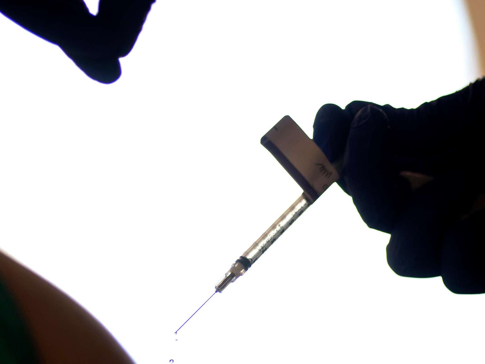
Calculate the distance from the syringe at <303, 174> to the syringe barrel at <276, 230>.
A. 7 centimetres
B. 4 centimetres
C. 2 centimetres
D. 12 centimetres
B.
